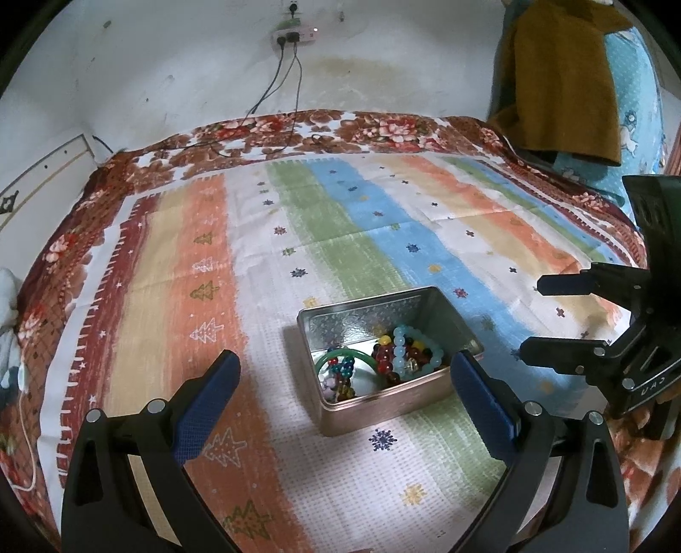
<question>Check if the striped cloth near (341, 221) is closer to camera than the point at (284, 130).</question>
<answer>yes</answer>
<question>Along the camera's depth axis, how much farther is the point at (487, 186) than the point at (503, 413)?</question>
<answer>It's 63.3cm deeper.</answer>
<question>Work out how far the point at (469, 144) is from the camera's viewpoint.</question>
<answer>It's about 103.6cm away.</answer>
<question>camera to the open metal tin near (434, 396) distance pls</question>
<answer>21.1cm or so.</answer>
